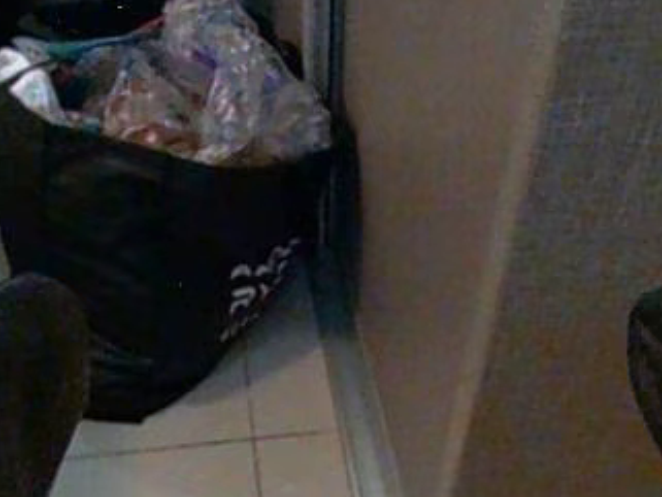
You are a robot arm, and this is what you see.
am i right that the spot at pixel (638, 256) is further from camera than the spot at pixel (188, 46)
Return a boolean.
Answer: false
Is the spot at pixel (617, 87) less than 100 mm away from where the picture was taken? Return a boolean.
Answer: false
how far between the spot at pixel (73, 110) and the spot at pixel (638, 256)
Report lengths in mm. No need to be exact. Just the number.
Answer: 796
The spot at pixel (73, 110) is how far from the camera? Report lengths in mm. No need to be exact. Just the number.
Answer: 925
How far is the spot at pixel (281, 347) from where the picture was taken? Report lengths in mm. No need to be exact. Just the number.
Answer: 968
